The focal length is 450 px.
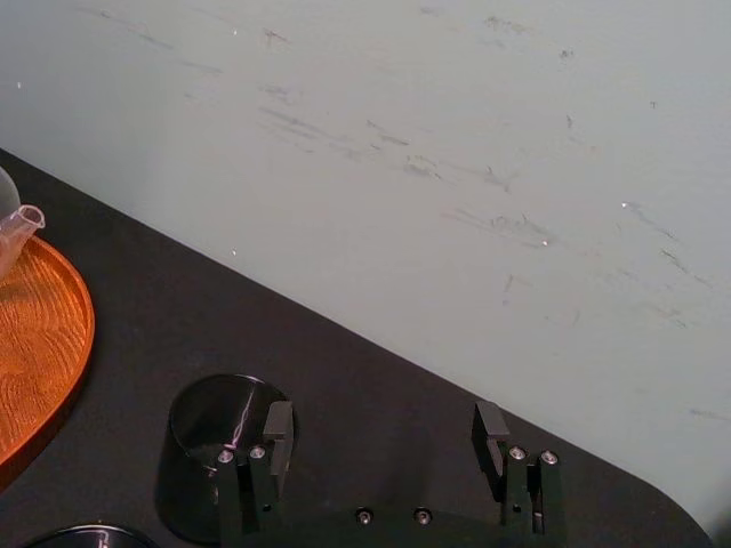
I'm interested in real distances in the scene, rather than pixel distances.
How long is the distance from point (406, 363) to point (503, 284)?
0.115m

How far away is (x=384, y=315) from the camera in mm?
439

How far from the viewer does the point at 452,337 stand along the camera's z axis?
0.426m

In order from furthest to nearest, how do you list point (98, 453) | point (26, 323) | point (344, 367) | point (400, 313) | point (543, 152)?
point (400, 313) → point (344, 367) → point (543, 152) → point (26, 323) → point (98, 453)

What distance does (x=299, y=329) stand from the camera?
41.0 cm

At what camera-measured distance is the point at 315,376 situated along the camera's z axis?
36.4 centimetres

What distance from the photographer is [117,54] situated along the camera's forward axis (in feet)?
1.406

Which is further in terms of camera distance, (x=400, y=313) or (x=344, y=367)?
(x=400, y=313)

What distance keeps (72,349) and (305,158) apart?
0.238 meters

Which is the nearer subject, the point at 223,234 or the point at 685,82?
the point at 685,82

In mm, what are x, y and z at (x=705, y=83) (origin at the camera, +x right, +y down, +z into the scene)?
(231, -135, 305)

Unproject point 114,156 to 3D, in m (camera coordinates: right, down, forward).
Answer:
(-0.266, -0.131, 0.469)

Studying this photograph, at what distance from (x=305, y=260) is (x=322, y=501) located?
9.22 inches

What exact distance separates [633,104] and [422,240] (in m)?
0.188

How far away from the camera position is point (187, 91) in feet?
1.377

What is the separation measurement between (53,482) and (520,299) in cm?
35.0

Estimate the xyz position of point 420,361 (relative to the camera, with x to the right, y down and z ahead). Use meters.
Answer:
(0.052, 0.079, 0.444)

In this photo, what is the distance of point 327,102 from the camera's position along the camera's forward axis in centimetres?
38.5

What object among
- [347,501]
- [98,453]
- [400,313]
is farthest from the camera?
[400,313]

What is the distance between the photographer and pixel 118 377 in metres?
0.294

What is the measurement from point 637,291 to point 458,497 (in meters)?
0.219

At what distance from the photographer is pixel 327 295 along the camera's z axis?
450 mm

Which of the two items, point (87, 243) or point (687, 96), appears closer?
point (687, 96)
